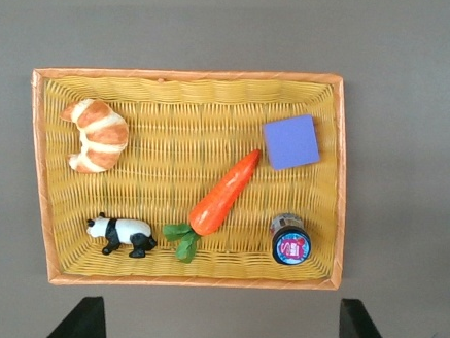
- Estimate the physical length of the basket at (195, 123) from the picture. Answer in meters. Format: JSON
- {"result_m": 0.39}
